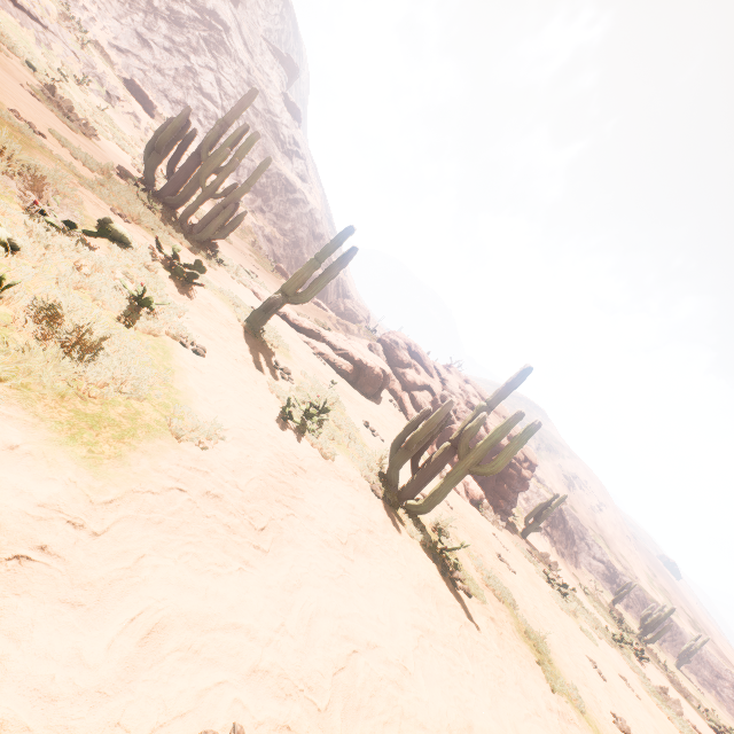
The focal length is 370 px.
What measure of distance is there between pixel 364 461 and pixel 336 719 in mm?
5067

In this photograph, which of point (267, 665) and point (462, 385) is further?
point (462, 385)

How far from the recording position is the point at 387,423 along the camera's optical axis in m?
14.4

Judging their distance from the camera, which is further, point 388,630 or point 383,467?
point 383,467

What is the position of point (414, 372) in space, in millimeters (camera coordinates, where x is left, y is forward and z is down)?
(-2721, 20984, 295)

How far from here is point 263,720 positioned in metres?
2.05

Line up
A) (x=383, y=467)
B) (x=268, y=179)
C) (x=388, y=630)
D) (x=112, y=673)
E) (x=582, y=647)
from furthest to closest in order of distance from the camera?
1. (x=268, y=179)
2. (x=582, y=647)
3. (x=383, y=467)
4. (x=388, y=630)
5. (x=112, y=673)

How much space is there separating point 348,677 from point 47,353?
3403 mm

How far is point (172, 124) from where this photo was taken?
1277cm

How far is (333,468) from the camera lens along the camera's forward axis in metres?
6.18

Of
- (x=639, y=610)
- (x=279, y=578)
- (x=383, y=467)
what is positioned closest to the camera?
(x=279, y=578)

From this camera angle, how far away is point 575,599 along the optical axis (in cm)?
1609

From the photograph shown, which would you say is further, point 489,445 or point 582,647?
point 582,647

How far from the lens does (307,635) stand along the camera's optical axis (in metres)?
2.84

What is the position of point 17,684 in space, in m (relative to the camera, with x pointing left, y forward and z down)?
(1.39, 1.46, 1.26)

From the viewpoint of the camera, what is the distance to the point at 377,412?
1479 cm

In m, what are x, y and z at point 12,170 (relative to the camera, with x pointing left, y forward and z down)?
(4.95, 5.12, -2.74)

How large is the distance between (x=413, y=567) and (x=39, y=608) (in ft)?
15.7

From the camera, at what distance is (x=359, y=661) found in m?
3.04

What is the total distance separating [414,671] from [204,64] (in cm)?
5351

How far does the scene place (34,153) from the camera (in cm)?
647

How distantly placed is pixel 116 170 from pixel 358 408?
1117 centimetres

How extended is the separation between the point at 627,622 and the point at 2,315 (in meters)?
52.1
